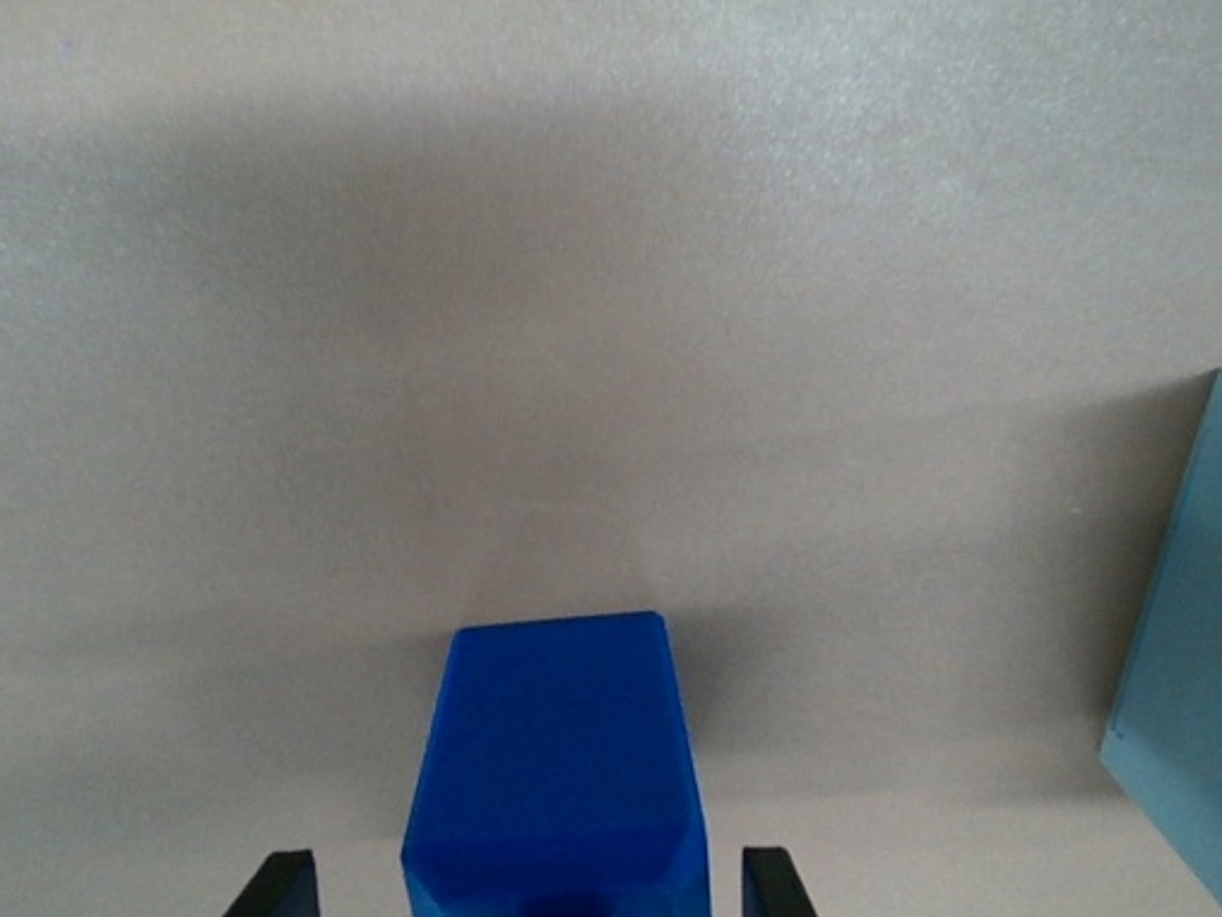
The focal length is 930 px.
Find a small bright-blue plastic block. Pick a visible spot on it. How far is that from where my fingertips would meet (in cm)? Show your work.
Where the fingertips would meet: pixel (537, 859), depth ≈ 15.5 cm
Small bright-blue plastic block: pixel (554, 845), depth ≈ 13.4 cm
Ahead = object depth - fingertip depth = 13.4 - 15.5 = -2.1 cm
Right of the fingertips ≈ 0.4 cm
Down from the fingertips ≈ -0.9 cm
Straight-line distance = √(ahead² + right² + down²) = √((-2.1)² + 0.4² + (-0.9)²) = 2.3 cm
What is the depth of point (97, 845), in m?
0.221
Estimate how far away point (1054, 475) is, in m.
0.184
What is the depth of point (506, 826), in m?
0.137
